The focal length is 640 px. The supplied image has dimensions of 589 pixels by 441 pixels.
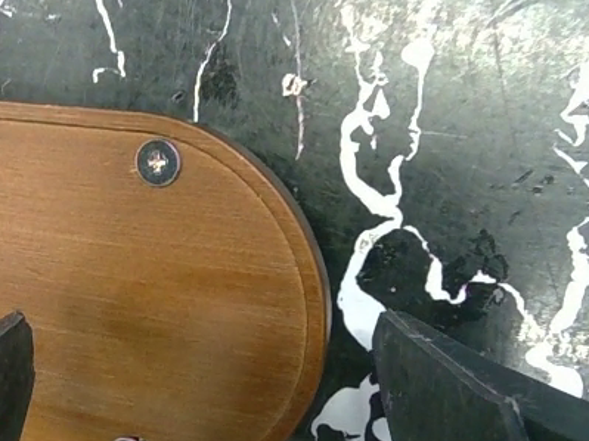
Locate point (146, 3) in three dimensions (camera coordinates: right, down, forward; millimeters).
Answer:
(-41, -60, 175)

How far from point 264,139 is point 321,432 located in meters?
0.08

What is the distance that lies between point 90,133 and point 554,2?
0.374 ft

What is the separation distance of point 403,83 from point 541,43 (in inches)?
1.27

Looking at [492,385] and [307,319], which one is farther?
[307,319]

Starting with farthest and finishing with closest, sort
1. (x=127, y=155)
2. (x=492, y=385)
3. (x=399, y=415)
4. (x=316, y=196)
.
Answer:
(x=316, y=196) → (x=127, y=155) → (x=399, y=415) → (x=492, y=385)

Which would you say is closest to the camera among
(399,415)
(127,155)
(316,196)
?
(399,415)

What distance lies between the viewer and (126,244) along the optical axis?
0.511 feet

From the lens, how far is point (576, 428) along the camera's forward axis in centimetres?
8.1

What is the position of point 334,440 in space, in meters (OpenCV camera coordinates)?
(0.011, 0.062, 0.182)

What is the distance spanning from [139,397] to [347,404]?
58 mm

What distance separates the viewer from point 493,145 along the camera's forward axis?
16.5 cm

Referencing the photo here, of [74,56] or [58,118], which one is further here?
[74,56]

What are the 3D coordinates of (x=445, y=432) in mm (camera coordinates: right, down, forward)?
(24, 35, 108)

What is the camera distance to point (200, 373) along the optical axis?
0.513 feet

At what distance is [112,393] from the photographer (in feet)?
0.53

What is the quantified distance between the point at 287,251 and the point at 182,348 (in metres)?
0.04

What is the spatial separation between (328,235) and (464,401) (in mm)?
80

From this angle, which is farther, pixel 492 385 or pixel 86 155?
pixel 86 155

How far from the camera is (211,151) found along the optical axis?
14.9cm

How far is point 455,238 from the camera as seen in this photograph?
0.17 meters

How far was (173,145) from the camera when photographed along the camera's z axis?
5.91 inches

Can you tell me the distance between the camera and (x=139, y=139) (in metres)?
0.15
